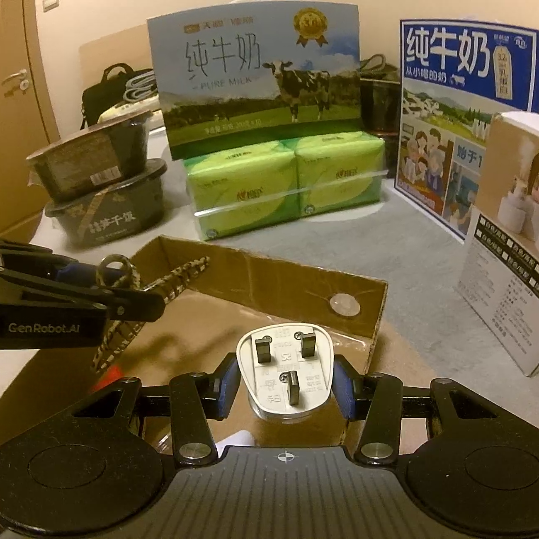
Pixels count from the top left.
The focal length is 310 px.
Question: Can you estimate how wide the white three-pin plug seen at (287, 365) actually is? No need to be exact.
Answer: 0.04 meters.

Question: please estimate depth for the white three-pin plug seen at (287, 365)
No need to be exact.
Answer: 0.13 meters.

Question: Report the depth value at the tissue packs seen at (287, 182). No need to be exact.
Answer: 0.36 meters.

